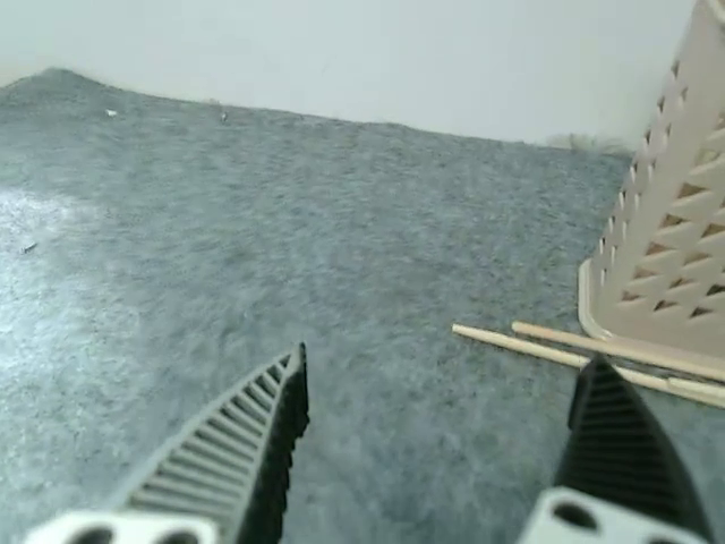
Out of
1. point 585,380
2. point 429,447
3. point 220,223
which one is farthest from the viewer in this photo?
point 220,223

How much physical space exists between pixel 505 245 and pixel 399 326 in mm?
81

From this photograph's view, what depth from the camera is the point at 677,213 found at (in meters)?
0.198

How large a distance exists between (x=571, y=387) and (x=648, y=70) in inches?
10.26

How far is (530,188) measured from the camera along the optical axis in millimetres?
311

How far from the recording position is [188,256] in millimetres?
270

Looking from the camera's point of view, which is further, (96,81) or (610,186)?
(96,81)

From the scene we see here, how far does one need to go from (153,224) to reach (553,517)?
265 mm

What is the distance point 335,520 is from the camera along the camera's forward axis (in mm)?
183

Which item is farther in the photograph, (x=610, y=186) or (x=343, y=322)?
(x=610, y=186)

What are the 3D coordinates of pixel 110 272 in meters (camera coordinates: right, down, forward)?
(-0.128, -0.002, 0.261)

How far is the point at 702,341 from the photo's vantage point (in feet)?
0.735

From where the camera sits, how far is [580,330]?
9.48 inches

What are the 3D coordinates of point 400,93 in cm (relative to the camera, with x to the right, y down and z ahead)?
(3.1, -14.7, 41.1)

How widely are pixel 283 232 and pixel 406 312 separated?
85 millimetres

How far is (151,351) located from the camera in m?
0.230

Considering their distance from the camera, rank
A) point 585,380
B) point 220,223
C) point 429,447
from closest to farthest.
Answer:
point 585,380 < point 429,447 < point 220,223

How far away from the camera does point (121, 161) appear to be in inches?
12.95

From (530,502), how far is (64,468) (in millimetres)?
175

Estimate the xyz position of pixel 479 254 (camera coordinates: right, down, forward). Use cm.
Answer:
(6.3, -1.2, 27.2)

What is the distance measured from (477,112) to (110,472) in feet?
1.134

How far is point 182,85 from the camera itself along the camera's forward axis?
44.9cm

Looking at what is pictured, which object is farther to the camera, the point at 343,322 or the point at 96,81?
the point at 96,81
